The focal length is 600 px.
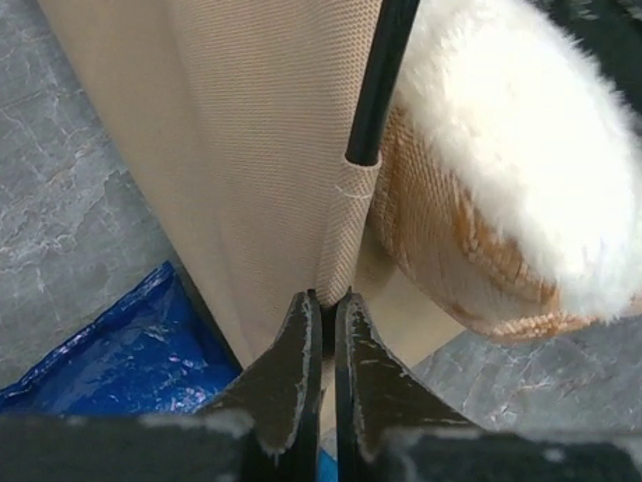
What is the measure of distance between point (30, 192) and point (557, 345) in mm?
282

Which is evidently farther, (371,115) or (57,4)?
(57,4)

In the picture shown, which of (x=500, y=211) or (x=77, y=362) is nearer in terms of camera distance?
(x=500, y=211)

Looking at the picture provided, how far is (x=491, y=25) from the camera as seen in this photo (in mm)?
164

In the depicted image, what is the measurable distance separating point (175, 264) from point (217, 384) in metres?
0.07

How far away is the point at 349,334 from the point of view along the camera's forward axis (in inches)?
4.38

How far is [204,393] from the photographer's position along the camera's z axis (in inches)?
10.57

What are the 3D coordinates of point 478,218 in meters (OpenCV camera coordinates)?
(0.040, -0.006, 0.151)

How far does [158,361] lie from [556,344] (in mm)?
198

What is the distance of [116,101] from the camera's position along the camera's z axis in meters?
0.29

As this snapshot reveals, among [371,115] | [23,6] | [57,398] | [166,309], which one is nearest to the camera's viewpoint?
[371,115]

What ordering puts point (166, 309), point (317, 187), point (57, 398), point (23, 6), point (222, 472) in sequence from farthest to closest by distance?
point (23, 6)
point (166, 309)
point (57, 398)
point (317, 187)
point (222, 472)

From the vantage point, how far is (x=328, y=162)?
0.13 meters

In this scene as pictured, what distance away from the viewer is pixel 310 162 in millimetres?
141

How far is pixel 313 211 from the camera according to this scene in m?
0.15

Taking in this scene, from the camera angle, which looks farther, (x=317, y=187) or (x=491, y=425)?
(x=491, y=425)

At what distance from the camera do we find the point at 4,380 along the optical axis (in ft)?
0.92

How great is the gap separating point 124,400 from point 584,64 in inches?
8.60

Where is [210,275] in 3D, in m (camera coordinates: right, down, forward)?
(-0.045, 0.014, 0.247)

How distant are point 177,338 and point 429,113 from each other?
174mm

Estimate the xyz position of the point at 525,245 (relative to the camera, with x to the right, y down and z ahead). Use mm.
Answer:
(49, 1, 144)

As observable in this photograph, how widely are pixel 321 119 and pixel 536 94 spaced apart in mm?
64

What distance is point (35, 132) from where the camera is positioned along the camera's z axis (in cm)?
32.0
